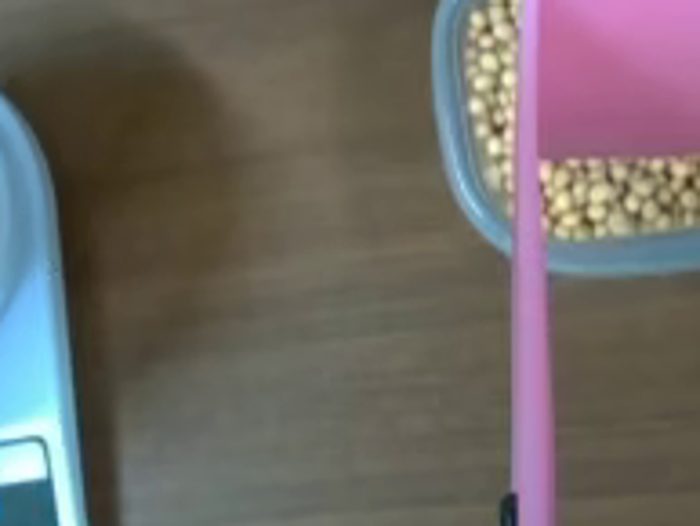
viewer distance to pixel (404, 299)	44.6 centimeters.
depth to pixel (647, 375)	42.0 centimeters.
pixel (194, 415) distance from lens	46.1 centimeters.
